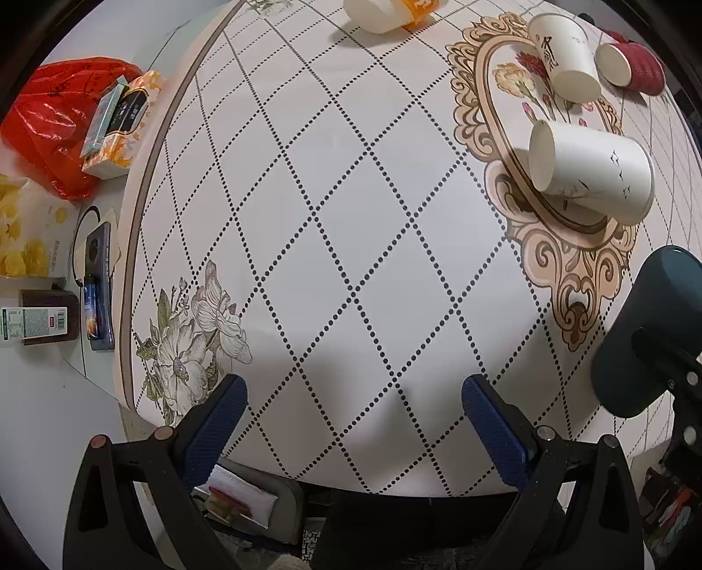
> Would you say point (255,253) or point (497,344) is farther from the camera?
point (255,253)
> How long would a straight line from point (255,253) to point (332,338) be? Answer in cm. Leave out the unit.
8.5
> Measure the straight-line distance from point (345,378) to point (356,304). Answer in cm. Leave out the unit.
5.2
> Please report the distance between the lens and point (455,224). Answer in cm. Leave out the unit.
16.8
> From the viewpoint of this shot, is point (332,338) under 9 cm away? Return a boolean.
false
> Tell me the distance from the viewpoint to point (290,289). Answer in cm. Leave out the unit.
18.5
